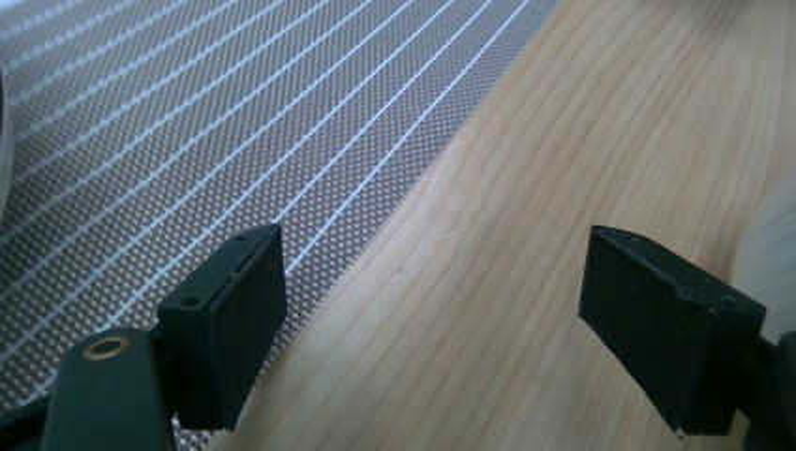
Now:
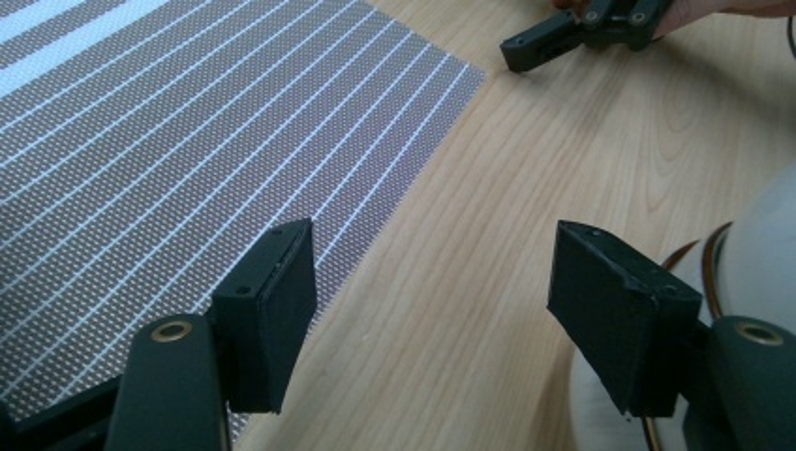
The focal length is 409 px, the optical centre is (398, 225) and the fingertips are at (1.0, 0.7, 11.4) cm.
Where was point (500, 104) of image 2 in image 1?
[602, 2]
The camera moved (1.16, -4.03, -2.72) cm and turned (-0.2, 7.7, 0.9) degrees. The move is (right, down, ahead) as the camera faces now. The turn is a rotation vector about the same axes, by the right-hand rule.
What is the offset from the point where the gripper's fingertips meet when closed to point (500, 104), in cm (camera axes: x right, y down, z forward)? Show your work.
In image 1: (602, 2)
Lens distortion: small
With the camera's turn undone = (602, 2) rotated by (0.2, -7.7, -0.9) degrees = (534, 10)
Disparity in y = 10 - 104 = -94 px
Pixels from centre = 10 - 225 = -215 px
Depth = (focal length × move down - pixels from centre × move ahead) / disparity = (409 × (-4.03) - (-215) × (-2.72)) / (-94) = (-1648.27 - 584.8) / (-94) = -2233.07 / (-94) = 23.8 cm
Right of the camera = (x - centre x) × depth / focal length = (500 - 398) × 23.8 / 409 = 5.9 cm
Down from the camera = (y - centre y) × depth / focal length = (104 - 225) × 23.8 / 409 = -7.0 cm
Offset = (right, down, depth) - fingertips = (5.9, -7.0, 23.8) - (1.0, 0.7, 11.4) = (4.9, -7.7, 12.4) cm
If I closed now, would that point be between the fingertips? no
